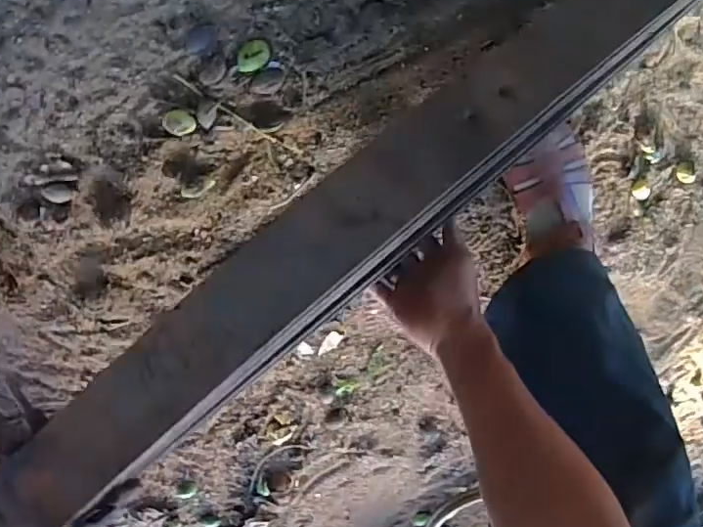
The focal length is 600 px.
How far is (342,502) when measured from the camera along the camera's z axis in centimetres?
83.4

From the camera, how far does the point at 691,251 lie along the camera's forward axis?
777 millimetres

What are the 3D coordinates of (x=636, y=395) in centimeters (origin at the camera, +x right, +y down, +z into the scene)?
(25.2, 10.5, 47.7)

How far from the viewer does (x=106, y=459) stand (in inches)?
14.83

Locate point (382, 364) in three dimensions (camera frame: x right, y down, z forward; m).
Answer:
(0.038, 0.123, 0.730)

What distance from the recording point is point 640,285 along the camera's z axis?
2.561ft

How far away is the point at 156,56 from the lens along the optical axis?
50.8 cm

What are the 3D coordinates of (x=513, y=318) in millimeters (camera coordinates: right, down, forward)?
(165, 52, 599)

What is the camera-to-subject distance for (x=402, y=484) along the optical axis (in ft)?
2.78

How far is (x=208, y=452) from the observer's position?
72.5 centimetres

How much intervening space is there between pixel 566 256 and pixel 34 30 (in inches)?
22.17

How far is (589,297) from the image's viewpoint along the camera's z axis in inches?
22.40

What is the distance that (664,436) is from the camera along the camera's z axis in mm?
429
